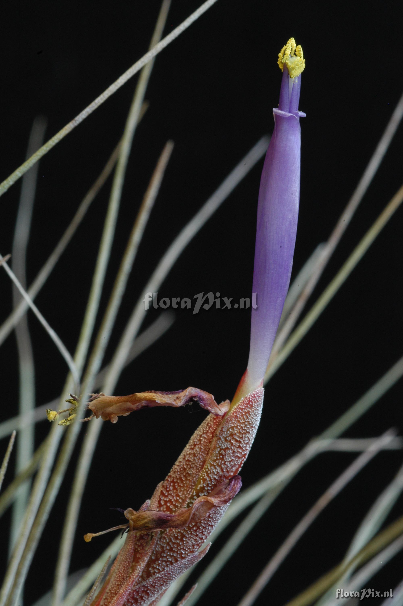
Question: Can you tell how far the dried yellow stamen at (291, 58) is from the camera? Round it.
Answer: 10 cm

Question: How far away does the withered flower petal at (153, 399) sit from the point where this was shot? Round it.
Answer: 10 cm

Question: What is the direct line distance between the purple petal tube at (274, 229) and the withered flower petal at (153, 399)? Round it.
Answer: 3 cm

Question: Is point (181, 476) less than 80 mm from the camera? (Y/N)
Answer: N

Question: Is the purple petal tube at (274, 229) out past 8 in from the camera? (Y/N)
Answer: N

